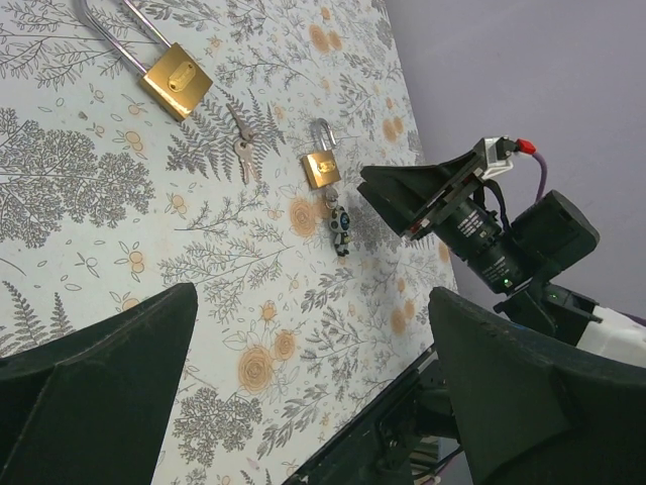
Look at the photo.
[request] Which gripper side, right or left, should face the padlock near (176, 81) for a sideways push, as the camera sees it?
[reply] left
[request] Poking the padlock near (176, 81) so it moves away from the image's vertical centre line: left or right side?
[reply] right
